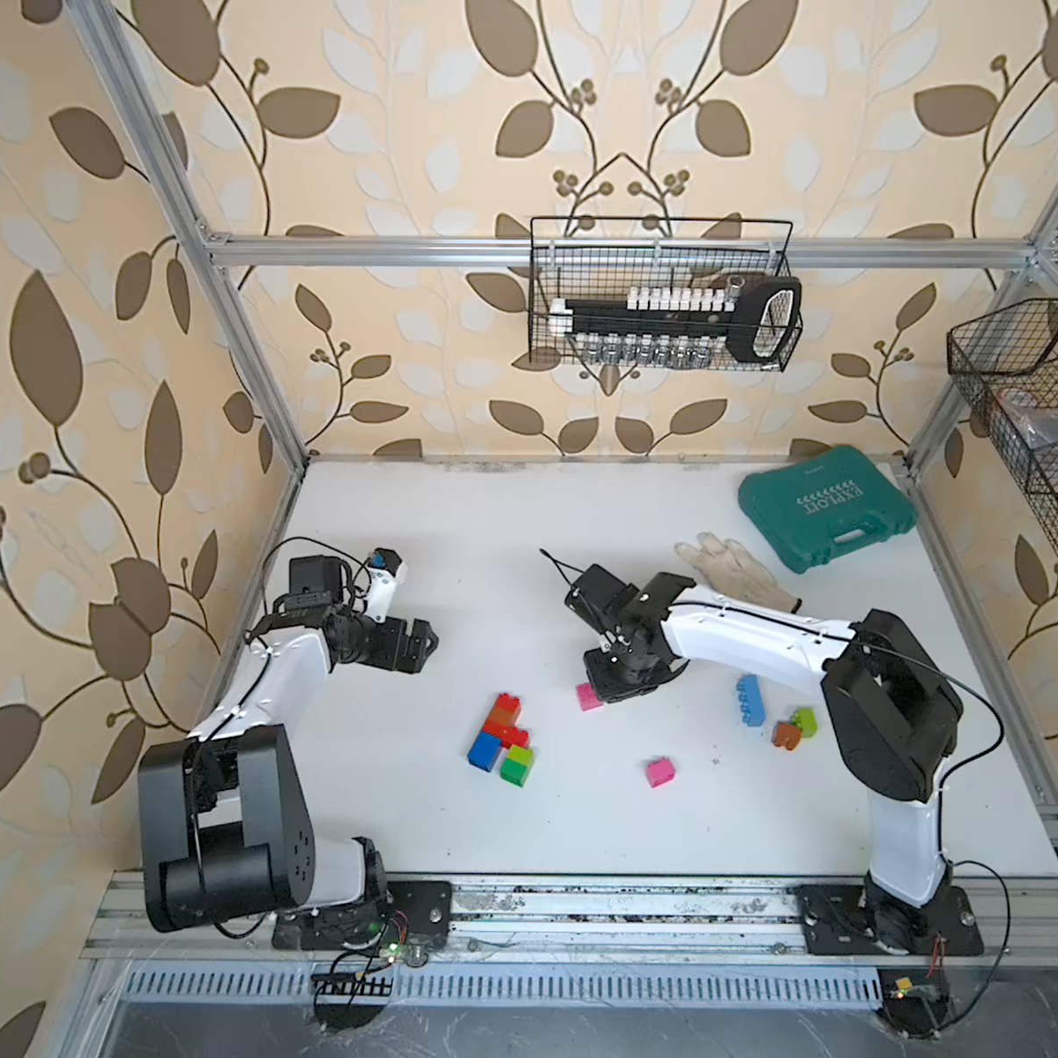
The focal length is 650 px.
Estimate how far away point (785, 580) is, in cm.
106.4
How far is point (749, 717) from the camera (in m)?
0.902
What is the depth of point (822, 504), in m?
1.092
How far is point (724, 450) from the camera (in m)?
1.249
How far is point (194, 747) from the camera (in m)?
0.457
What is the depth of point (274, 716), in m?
0.495
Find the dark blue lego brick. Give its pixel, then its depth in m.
(485, 751), 0.879 m
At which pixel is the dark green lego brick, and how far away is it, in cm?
(513, 771), 84.5 cm
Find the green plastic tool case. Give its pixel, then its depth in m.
(812, 506), 1.090 m
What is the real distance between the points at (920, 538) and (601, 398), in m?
0.601
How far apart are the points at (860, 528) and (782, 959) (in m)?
0.658
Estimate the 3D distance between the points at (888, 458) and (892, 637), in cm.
83.8
